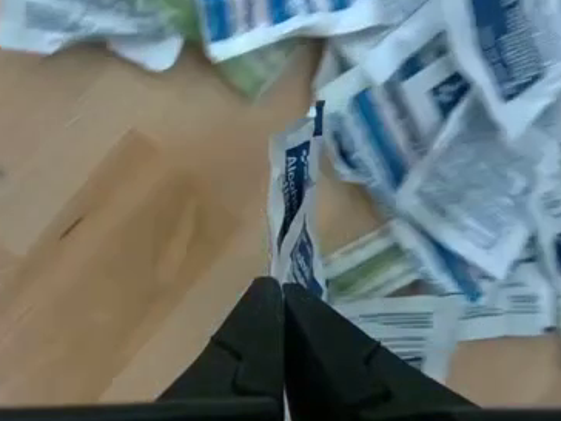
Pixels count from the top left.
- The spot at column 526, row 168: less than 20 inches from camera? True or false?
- True.
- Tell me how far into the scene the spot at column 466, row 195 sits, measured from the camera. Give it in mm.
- 160 millimeters.
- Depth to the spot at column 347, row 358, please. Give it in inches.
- 2.8 inches.
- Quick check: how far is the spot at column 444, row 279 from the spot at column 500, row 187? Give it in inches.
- 1.3 inches.
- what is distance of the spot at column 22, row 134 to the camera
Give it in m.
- 0.130 meters.
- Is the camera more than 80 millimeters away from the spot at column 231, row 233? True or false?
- True.
